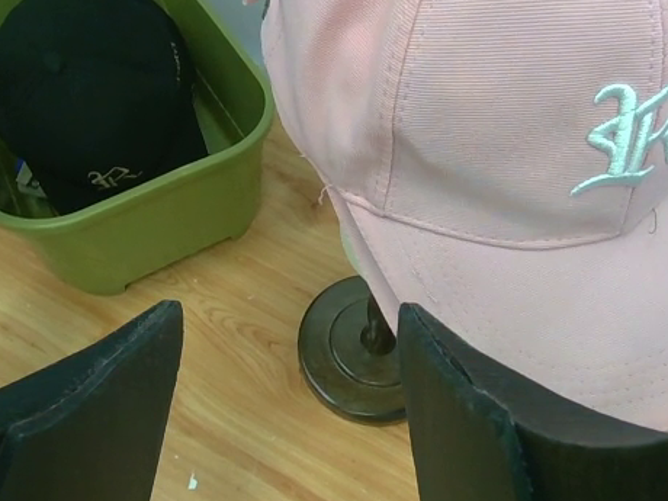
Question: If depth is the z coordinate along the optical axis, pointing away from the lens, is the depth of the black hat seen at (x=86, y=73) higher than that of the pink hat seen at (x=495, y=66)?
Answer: yes

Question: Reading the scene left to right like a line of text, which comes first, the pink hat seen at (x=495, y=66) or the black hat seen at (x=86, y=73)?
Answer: the black hat

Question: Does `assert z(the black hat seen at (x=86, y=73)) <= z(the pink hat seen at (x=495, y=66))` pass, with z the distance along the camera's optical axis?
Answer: no

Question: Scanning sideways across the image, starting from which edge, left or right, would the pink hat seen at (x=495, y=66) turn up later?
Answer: left

